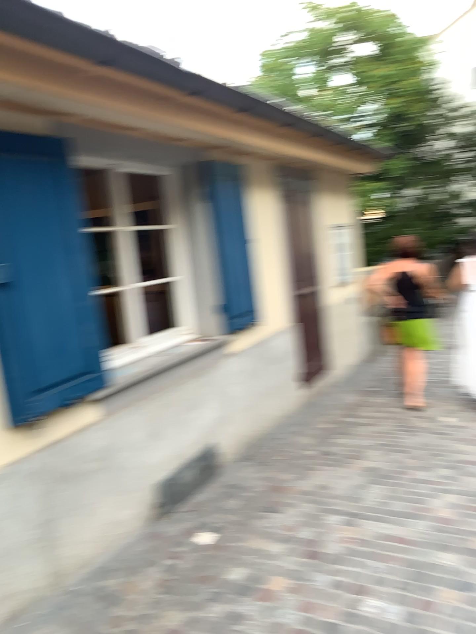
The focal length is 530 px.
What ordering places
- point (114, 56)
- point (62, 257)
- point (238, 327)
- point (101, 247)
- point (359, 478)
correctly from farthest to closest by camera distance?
point (238, 327) → point (359, 478) → point (101, 247) → point (62, 257) → point (114, 56)

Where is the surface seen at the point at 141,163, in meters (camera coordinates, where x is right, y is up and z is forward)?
(-0.62, 0.97, 3.37)

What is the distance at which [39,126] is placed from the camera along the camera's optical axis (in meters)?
2.48

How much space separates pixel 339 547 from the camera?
2713 mm

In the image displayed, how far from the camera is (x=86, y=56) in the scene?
7.07 feet

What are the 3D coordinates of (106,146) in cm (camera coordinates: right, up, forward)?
(-74, 95, 296)

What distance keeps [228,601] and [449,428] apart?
278 cm

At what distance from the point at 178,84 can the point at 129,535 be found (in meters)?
2.43

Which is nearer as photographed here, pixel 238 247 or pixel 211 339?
pixel 211 339

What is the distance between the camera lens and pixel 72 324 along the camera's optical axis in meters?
2.57

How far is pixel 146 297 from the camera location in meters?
3.64

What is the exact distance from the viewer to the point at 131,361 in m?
3.18

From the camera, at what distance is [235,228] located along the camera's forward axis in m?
4.18

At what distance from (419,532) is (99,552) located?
5.50 feet

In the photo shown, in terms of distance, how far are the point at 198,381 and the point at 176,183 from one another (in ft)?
4.64

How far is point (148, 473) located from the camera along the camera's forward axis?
123 inches

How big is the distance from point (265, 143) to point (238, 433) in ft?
7.54

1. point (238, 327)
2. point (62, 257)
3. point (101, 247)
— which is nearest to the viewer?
point (62, 257)

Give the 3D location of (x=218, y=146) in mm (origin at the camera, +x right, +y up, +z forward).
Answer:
(-153, 1248, 3904)

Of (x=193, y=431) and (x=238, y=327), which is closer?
(x=193, y=431)

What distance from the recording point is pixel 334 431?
14.9ft

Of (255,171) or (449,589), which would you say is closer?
(449,589)

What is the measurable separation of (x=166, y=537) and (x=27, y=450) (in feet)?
3.29
